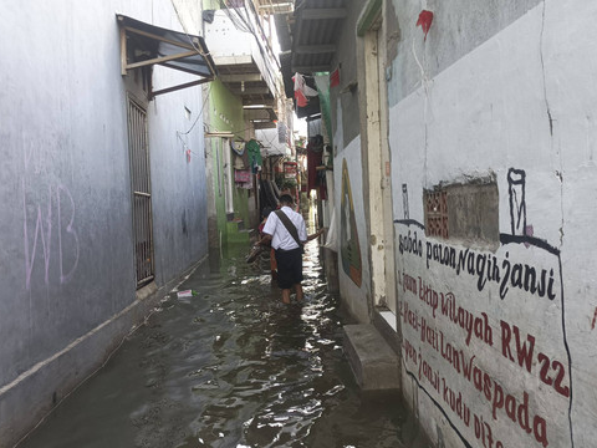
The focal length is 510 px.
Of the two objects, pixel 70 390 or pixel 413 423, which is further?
pixel 70 390

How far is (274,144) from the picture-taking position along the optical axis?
2632 centimetres

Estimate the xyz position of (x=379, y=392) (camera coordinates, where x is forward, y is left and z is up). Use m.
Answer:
(4.24, -0.67, -1.39)

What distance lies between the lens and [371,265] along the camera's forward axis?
17.9ft

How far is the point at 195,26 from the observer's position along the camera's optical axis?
49.0ft

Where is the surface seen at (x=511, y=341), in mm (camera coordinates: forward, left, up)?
(2189, -895, -494)

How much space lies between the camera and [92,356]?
525 centimetres

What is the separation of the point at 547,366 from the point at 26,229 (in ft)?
12.5

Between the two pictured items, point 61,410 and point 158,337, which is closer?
point 61,410

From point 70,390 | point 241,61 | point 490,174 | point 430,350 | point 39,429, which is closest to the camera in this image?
point 490,174

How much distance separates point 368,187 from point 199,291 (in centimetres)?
544

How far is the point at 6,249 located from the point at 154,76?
6218 millimetres

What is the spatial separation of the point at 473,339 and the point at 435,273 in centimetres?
61

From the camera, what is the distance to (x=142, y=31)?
725 cm

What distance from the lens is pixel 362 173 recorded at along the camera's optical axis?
566 centimetres

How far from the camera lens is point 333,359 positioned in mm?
5471

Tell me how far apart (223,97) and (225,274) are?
10287 millimetres

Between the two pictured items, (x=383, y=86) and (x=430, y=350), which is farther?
(x=383, y=86)

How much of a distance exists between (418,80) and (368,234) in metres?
2.43

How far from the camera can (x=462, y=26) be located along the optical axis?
8.45 ft

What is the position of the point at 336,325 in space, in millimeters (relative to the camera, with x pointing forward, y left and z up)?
(6957, -510, -1371)

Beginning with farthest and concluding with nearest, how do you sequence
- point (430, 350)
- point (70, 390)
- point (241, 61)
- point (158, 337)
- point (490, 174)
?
point (241, 61), point (158, 337), point (70, 390), point (430, 350), point (490, 174)

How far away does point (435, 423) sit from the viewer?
3.23 meters
